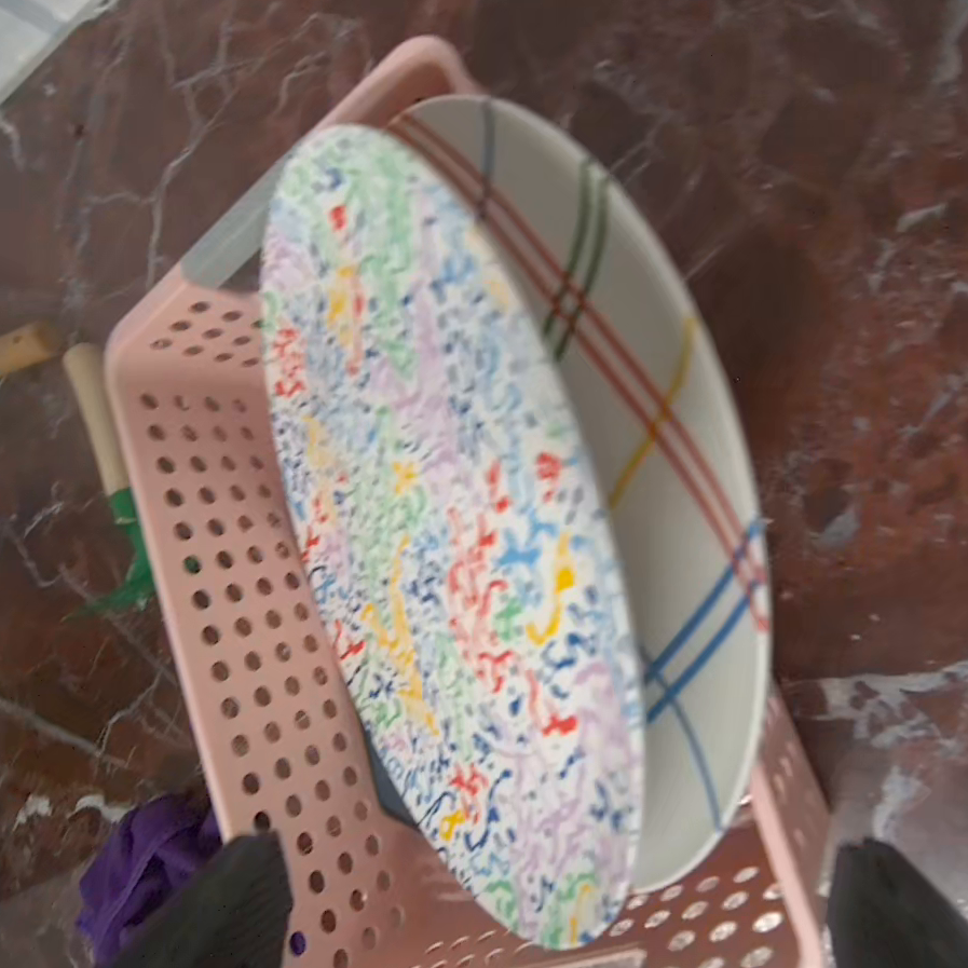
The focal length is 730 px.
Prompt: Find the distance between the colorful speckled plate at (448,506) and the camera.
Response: 22.9 centimeters.

